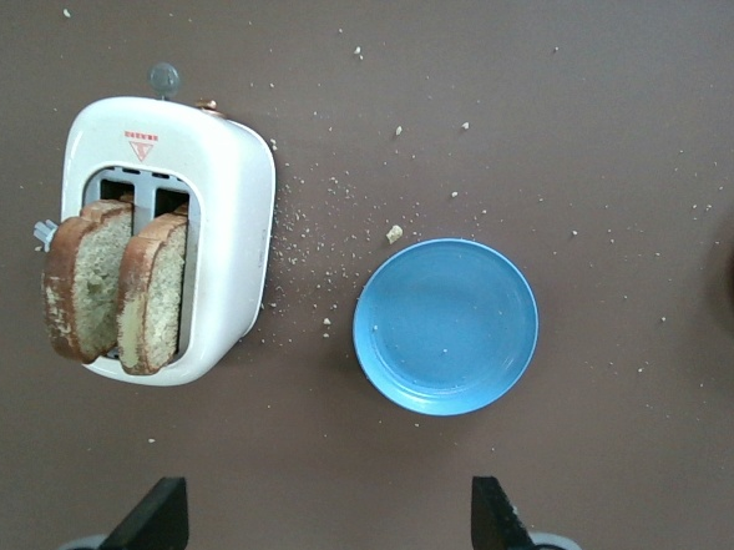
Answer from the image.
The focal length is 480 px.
Operator: lateral/vertical alignment correction for the toaster
[millimetres]
Robot: 127 millimetres left and 153 millimetres up to line up with the toaster.
Operator: lateral/vertical alignment correction for the toasted slice located at (x=87, y=246)
[millimetres]
Robot: 168 millimetres left and 87 millimetres up to line up with the toasted slice located at (x=87, y=246).
Operator: Would the gripper still be short of the toasted slice located at (x=87, y=246) after advancing 200 millimetres in the direction it points?
Robot: Nope.
Operator: How much more forward travel do the fingers need to be level with the toaster, in millimetres?
Robot: 194 millimetres or so.
